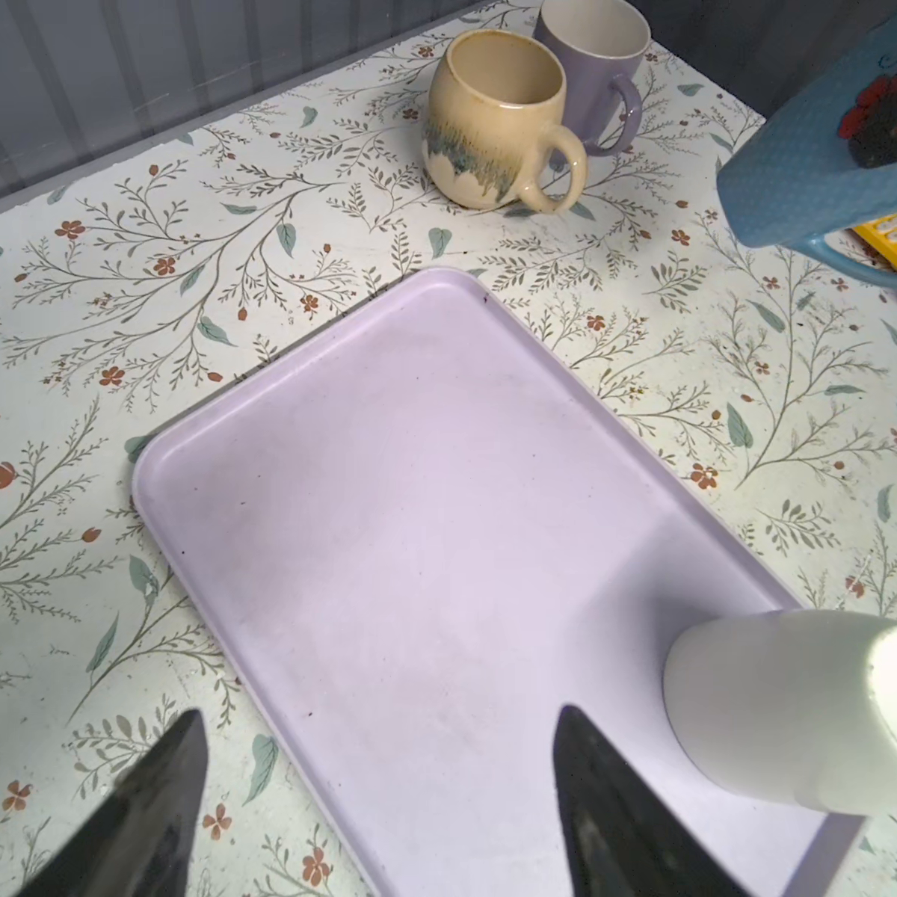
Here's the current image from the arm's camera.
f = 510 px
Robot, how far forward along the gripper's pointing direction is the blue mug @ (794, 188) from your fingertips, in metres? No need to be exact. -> roughly 0.22 m
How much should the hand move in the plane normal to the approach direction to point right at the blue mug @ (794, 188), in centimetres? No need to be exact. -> right by 22 cm, then up by 8 cm
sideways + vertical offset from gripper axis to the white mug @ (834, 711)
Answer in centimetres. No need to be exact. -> right by 18 cm, then down by 8 cm
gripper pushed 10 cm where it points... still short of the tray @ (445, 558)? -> yes
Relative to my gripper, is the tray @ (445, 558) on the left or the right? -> right
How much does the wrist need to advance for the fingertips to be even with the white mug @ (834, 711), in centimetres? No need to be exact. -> roughly 7 cm
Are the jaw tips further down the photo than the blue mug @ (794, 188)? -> yes
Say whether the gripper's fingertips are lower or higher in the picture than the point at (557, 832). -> higher
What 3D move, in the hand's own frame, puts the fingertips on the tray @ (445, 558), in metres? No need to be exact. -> right by 0.04 m, then down by 0.10 m, then forward by 0.17 m
